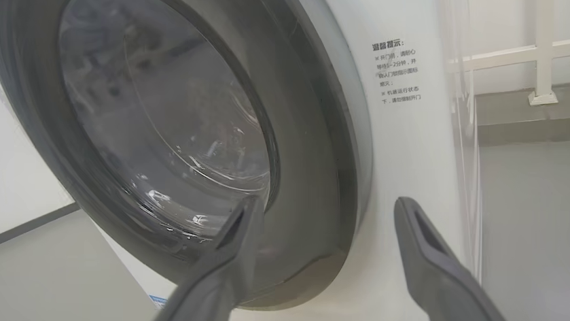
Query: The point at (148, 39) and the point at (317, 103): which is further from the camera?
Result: Out of the point at (148, 39) and the point at (317, 103), the one further from the camera is the point at (148, 39).
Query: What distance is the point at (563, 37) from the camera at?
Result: In camera coordinates, the point at (563, 37) has a depth of 95.8 cm.
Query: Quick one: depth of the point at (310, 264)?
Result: Judging by eye, the point at (310, 264) is 33.8 cm from the camera.
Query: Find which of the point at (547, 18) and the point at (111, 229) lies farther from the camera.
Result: As for the point at (547, 18) and the point at (111, 229), the farther away is the point at (547, 18).
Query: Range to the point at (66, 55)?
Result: The point at (66, 55) sits 42.3 cm from the camera.
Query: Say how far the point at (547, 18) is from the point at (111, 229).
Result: From the point at (547, 18) to the point at (111, 229) it is 123.5 cm.
